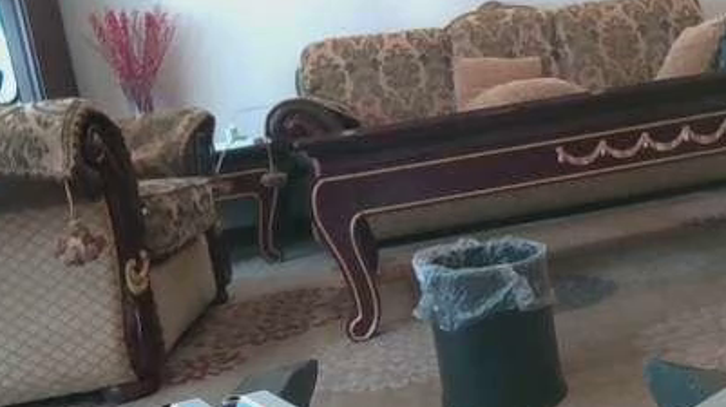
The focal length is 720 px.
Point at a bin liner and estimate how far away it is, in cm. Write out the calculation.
Location: (473, 281)
Opposite edges: (420, 291), (547, 270)
Apparent span = √((547 − 420)² + (291 − 270)²) = 129 px
Actual span ≈ 21.7 cm
Depth = focal length × actual span / apparent span = 720 × 21.7 / 129 = 121.1 cm
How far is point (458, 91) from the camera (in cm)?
347.5
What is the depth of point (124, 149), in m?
1.600
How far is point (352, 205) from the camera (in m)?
1.743
